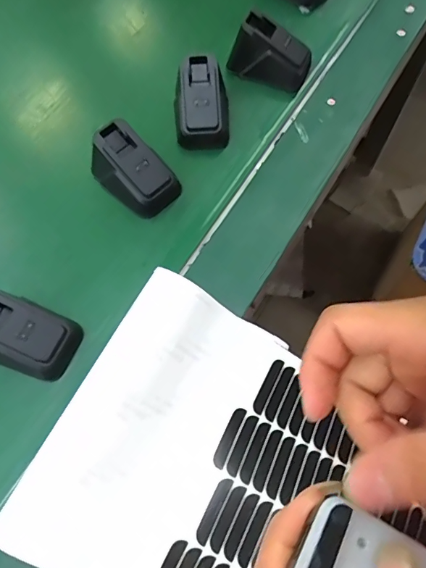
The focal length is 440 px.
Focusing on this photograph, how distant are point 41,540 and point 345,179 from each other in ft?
3.733

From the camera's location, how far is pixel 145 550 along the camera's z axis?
23.8 cm

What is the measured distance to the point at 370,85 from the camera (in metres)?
0.385

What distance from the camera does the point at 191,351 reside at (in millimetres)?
266

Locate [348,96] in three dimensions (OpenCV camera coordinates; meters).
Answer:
(0.116, -0.161, 0.377)

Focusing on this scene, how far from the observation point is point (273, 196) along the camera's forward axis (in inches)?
13.95

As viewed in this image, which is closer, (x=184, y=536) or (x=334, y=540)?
(x=334, y=540)

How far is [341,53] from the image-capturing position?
0.389 metres

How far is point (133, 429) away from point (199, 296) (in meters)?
0.086

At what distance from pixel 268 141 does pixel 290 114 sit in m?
0.035

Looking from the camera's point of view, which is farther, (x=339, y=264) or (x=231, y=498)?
(x=339, y=264)

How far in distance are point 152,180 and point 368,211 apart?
3.183ft

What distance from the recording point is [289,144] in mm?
361

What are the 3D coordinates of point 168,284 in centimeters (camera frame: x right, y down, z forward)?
(-2.7, 0.0, 26.6)

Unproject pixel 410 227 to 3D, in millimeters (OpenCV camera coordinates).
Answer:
(403, -115, 897)

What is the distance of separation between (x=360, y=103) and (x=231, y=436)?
0.296 m

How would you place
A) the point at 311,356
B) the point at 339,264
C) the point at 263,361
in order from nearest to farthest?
the point at 311,356 < the point at 263,361 < the point at 339,264

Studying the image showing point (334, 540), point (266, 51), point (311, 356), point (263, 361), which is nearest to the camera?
point (334, 540)

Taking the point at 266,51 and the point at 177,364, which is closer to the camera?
the point at 177,364

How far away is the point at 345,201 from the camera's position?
1.176 metres

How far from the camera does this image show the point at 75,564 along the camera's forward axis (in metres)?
0.225

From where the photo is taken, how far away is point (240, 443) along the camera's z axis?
268mm

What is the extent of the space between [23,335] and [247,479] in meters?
0.160
